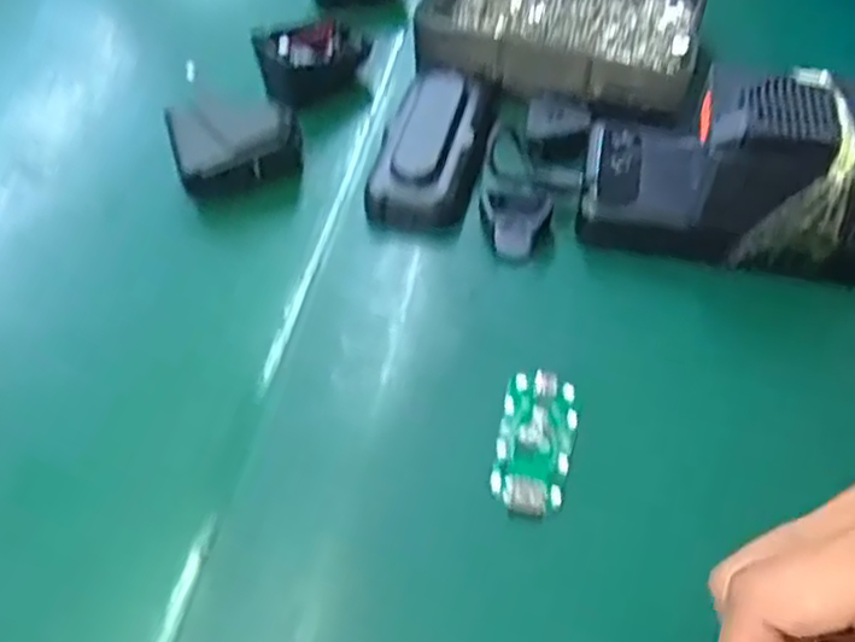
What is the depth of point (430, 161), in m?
0.439
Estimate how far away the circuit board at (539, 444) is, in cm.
35.8
